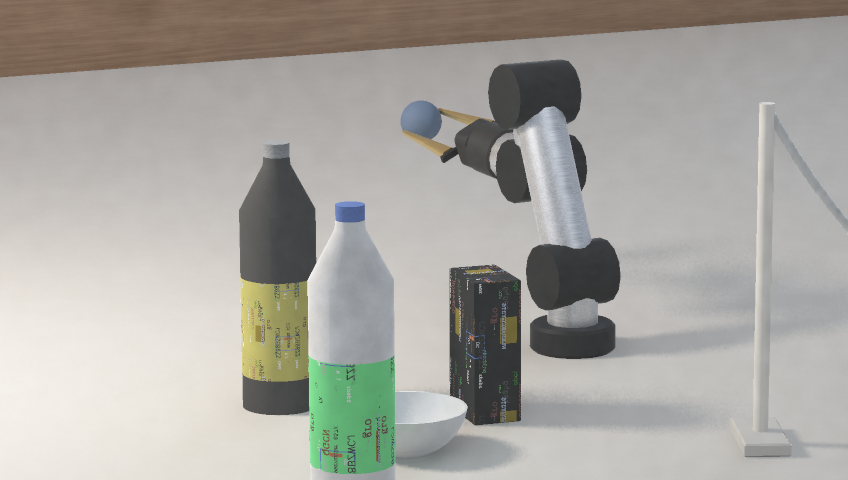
How far is the ball near 421,119 from where the picture was taken?
(A) 37.10 metres
(B) 3.69 metres
(C) 17.19 metres
(D) 7.96 metres
Answer: (B) 3.69 metres
How far is the box near 485,343 from where the picture was taken?
(A) 4.42 metres
(B) 3.06 metres
Answer: (B) 3.06 metres
How far is the spot at pixel 655,360 from where the picture was taken?
(A) 3.36 metres
(B) 9.31 metres
(C) 5.59 metres
Answer: (A) 3.36 metres
How far is the bottle near 276,286 from where the picture was taken?
(A) 1.55 metres
(B) 3.09 metres
Answer: (B) 3.09 metres
